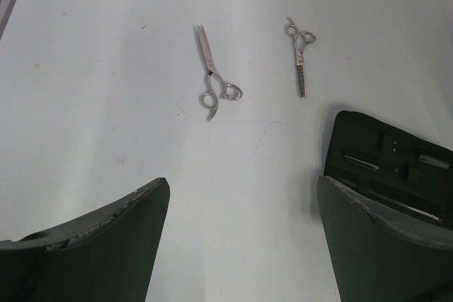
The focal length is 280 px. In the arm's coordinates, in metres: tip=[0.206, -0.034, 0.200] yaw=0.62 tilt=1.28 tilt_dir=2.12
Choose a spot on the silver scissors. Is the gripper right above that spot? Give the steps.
Silver scissors: pixel (236, 95)
Spot straight below the gripper: (209, 228)
Offset right in the image ≈ 0.031 m
Offset up in the image ≈ 0.190 m
Image right, in the arm's axes = (cos(yaw), sin(yaw)) = (cos(0.62), sin(0.62)) = (0.814, 0.581)
Image up, in the arm's axes = (-sin(yaw), cos(yaw)) = (-0.581, 0.814)
Move = offset right × image right + offset up × image up = 0.031 × (0.814, 0.581) + 0.190 × (-0.581, 0.814) = (-0.085, 0.173) m
Target = tip + move = (0.206, -0.034) + (-0.085, 0.173) = (0.121, 0.139) m
Length of the move = √((-0.085)² + 0.173²) = 0.193 m
Lined up (within 0.02 m)? 0.193 ≥ 0.02, so no
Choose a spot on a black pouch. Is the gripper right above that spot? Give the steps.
Black pouch: pixel (400, 170)
Spot straight below the gripper: (209, 228)
Offset right in the image ≈ 0.279 m
Offset up in the image ≈ 0.087 m
Image right, in the arm's axes = (cos(yaw), sin(yaw)) = (cos(0.62), sin(0.62)) = (0.814, 0.581)
Image up, in the arm's axes = (-sin(yaw), cos(yaw)) = (-0.581, 0.814)
Move = offset right × image right + offset up × image up = 0.279 × (0.814, 0.581) + 0.087 × (-0.581, 0.814) = (0.177, 0.233) m
Target = tip + move = (0.206, -0.034) + (0.177, 0.233) = (0.383, 0.199) m
Length of the move = √(0.177² + 0.233²) = 0.293 m
Lined up (within 0.02 m)? 0.293 ≥ 0.02, so no
